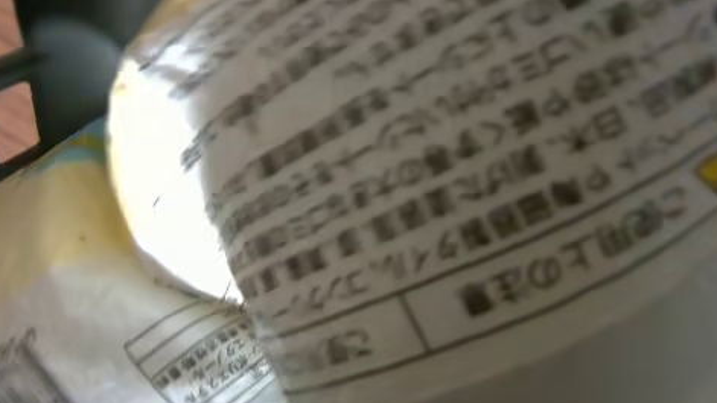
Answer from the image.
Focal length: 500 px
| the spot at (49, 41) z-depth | 0.124 metres |
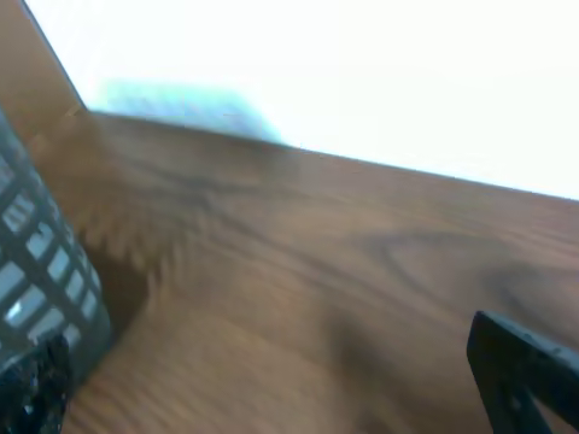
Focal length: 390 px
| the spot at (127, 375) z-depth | 0.273 metres |
